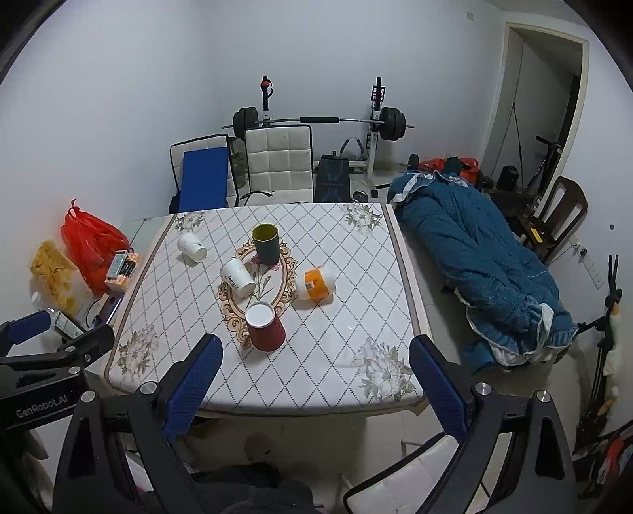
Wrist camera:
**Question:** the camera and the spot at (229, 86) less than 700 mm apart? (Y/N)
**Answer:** N

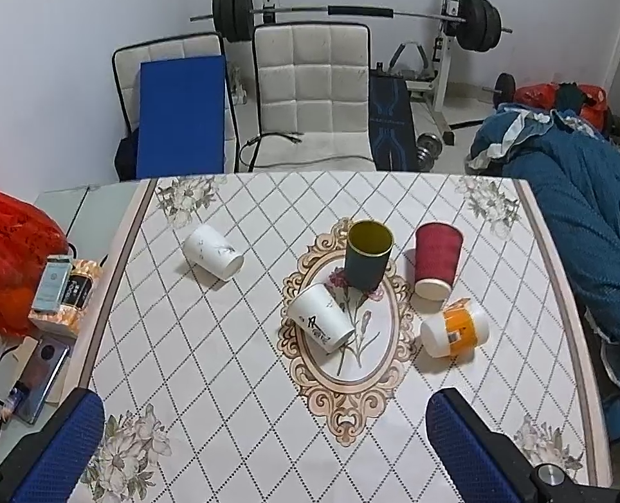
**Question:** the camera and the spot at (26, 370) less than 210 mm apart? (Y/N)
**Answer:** N

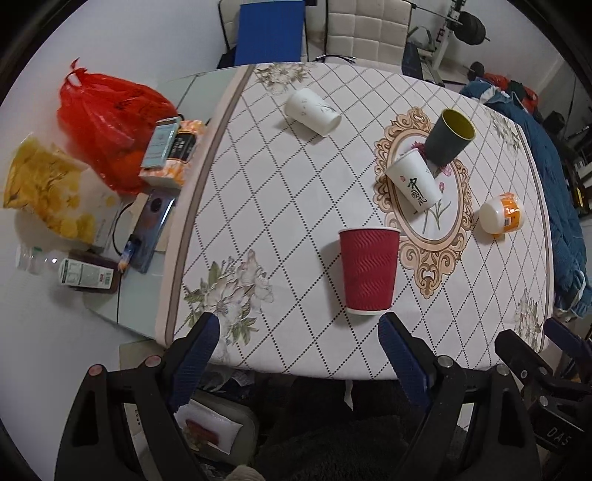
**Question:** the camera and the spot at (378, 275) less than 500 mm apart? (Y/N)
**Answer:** Y

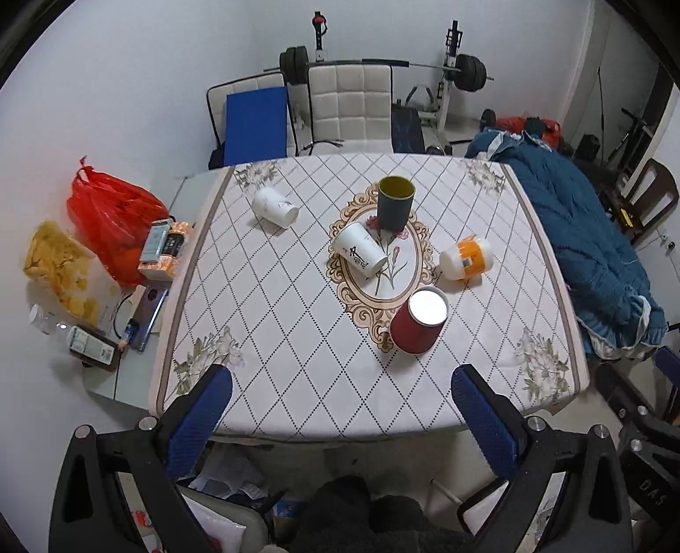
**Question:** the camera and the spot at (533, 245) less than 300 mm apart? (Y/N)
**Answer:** N

